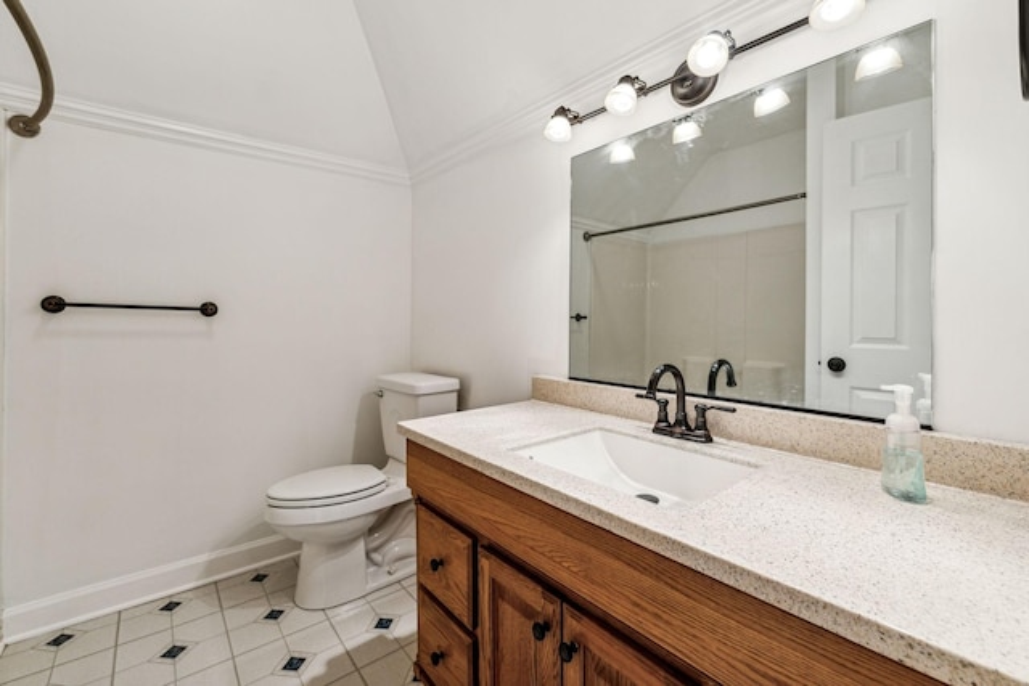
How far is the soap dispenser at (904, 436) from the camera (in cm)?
76.8
